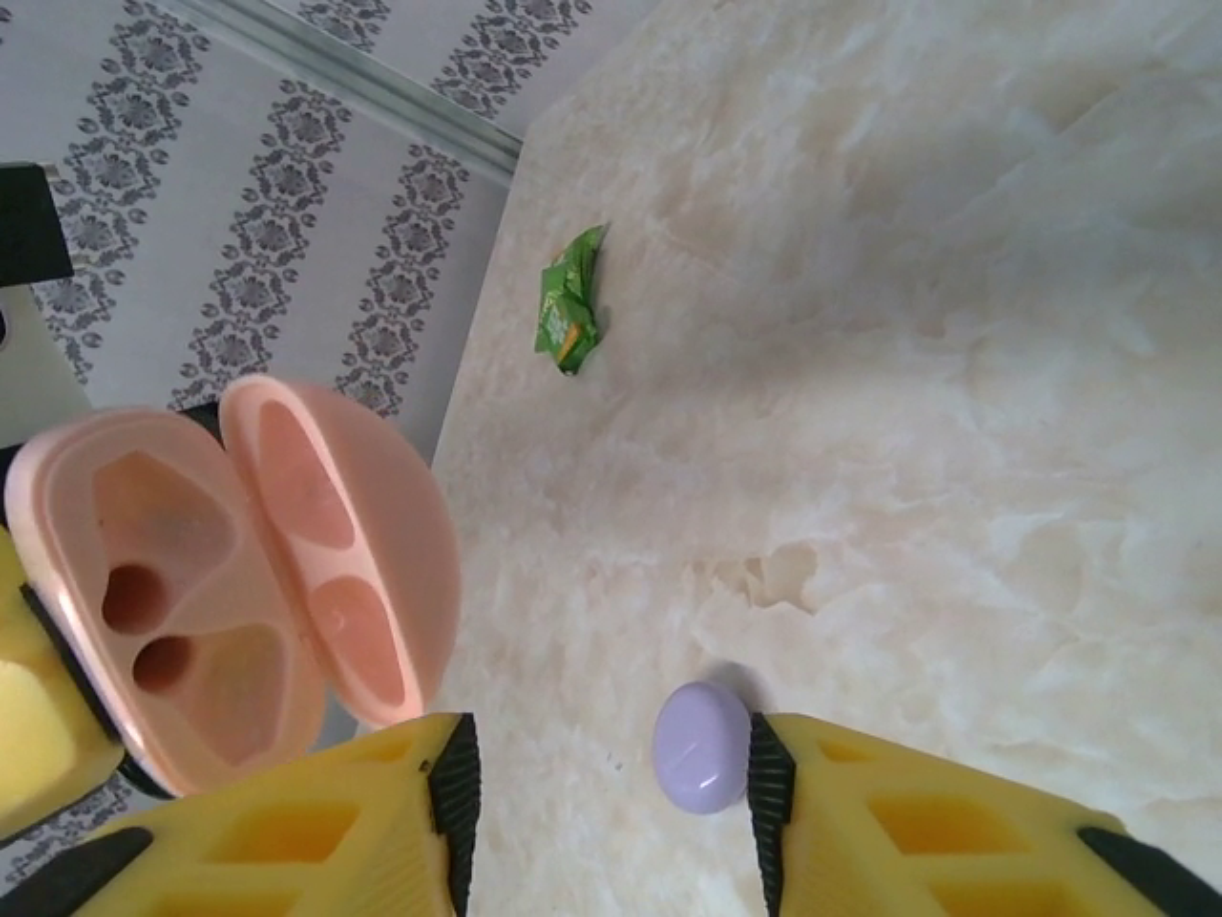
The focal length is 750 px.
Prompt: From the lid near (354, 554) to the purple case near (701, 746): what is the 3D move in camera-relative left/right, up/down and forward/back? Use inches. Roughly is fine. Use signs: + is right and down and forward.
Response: (+3, +4, +8)

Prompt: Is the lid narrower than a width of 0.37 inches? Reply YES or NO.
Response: NO

